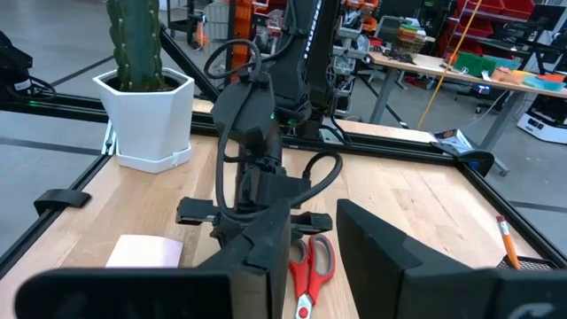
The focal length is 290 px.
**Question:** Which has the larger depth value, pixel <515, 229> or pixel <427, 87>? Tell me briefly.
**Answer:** Measured from the camera, the farther of pixel <515, 229> and pixel <427, 87> is pixel <427, 87>.

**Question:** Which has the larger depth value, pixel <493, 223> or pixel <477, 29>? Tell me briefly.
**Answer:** Measured from the camera, the farther of pixel <493, 223> and pixel <477, 29> is pixel <477, 29>.

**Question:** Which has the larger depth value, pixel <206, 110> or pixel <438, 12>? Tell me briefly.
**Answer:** Measured from the camera, the farther of pixel <206, 110> and pixel <438, 12> is pixel <438, 12>.

